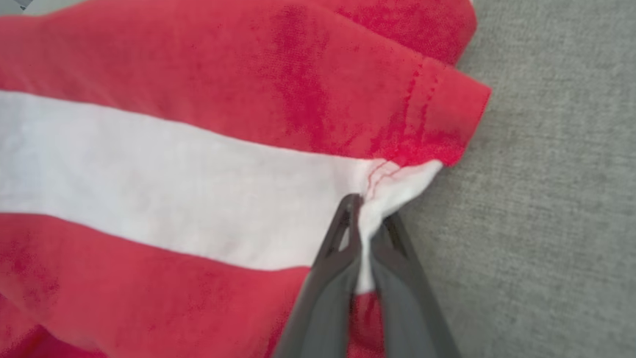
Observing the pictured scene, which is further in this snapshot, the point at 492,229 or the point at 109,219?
the point at 109,219

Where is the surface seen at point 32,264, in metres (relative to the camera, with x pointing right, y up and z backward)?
(-0.088, -0.027, -0.118)

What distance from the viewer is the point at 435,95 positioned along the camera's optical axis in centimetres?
8.8

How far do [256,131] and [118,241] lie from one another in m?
0.054

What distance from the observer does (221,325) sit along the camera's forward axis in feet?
0.324

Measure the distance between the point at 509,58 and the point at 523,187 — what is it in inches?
1.70

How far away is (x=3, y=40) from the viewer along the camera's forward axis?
114mm

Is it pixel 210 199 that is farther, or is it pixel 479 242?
pixel 210 199

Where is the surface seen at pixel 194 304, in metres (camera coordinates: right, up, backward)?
(-0.034, -0.035, -0.103)

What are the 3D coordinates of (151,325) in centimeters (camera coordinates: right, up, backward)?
(-4.5, -4.0, -10.3)

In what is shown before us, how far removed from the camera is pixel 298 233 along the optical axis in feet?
0.340

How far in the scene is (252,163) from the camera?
109mm

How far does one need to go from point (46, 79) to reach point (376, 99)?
101 mm

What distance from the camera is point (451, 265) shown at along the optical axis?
0.301 feet

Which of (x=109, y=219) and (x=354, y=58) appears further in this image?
(x=109, y=219)

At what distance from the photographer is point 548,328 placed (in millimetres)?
77

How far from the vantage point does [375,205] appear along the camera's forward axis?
8.9cm

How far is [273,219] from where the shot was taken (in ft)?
0.348

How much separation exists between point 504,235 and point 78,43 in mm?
129

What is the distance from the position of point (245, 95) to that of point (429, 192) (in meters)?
0.059

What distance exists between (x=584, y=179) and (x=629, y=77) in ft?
0.107
